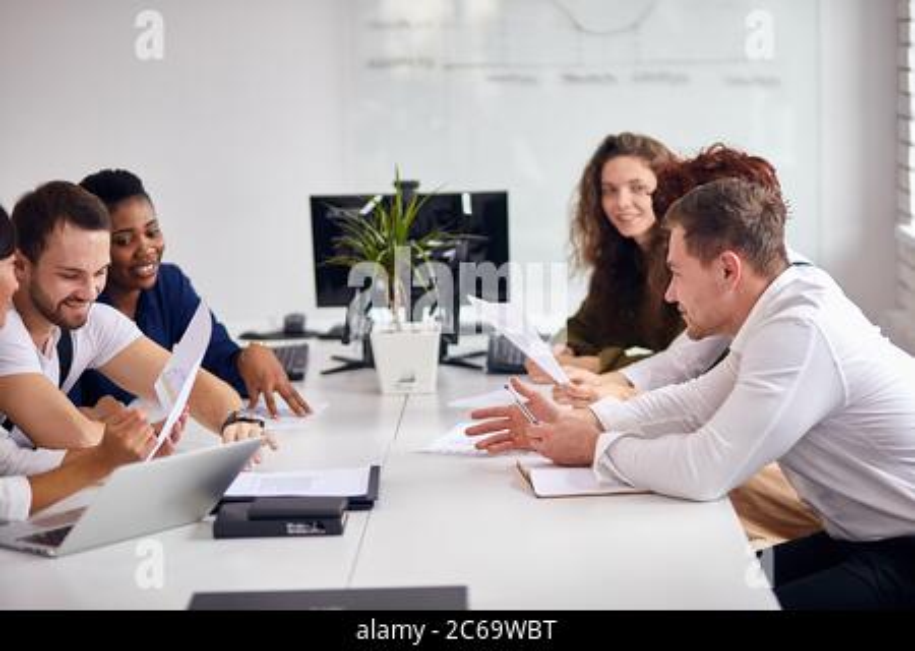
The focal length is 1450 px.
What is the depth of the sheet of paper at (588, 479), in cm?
259.0
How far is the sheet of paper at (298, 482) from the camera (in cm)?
258.6
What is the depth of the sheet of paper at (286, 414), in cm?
333.2
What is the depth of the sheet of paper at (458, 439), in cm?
296.6
